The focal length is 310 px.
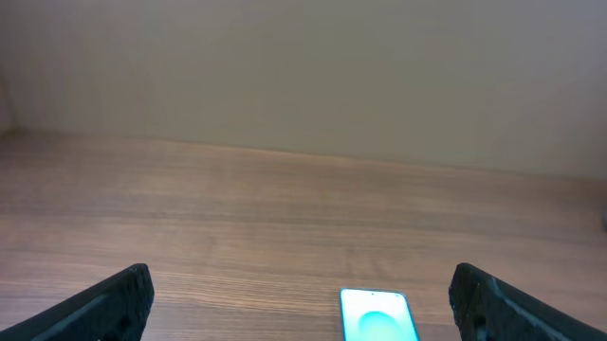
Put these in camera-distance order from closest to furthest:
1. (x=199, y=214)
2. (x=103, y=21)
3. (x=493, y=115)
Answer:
(x=199, y=214), (x=103, y=21), (x=493, y=115)

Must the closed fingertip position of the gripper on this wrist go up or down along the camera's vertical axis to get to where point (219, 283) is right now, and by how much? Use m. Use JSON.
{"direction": "down", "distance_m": 0.083}

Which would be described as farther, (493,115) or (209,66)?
(493,115)

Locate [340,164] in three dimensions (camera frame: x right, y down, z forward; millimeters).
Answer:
(70, -13, 608)

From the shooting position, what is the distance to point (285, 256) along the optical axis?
365 mm

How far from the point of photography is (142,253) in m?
0.344

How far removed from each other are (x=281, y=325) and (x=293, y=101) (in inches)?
16.22

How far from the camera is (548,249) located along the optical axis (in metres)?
0.429

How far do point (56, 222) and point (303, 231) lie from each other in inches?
12.03

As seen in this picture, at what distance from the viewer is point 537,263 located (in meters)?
0.399

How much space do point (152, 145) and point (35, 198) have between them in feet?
0.704

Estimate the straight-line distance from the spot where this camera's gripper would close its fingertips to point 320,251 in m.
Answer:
0.291

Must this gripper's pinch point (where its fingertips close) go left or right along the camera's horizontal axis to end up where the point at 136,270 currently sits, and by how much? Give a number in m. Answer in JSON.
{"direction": "left", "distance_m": 0.047}

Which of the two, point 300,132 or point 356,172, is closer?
point 356,172

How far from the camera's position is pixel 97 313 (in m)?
0.070

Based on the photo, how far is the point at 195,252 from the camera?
1.161 feet

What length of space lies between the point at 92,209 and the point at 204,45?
323mm

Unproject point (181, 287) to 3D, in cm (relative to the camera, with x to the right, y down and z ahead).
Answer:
(-12.4, 11.8, 30.9)

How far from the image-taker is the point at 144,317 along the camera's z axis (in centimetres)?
9.1

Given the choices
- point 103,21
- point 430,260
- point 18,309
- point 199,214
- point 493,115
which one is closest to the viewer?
point 18,309

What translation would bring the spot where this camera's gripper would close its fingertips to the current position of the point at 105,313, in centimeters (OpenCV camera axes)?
(-4.7, 0.0, -2.2)

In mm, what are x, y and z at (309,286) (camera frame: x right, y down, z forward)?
(6, 123, 328)

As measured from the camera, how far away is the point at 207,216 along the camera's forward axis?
0.416 metres

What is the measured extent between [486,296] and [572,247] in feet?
1.650

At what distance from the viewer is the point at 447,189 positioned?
55.7 centimetres

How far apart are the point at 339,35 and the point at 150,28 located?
32.7 centimetres

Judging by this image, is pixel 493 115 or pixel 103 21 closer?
pixel 103 21
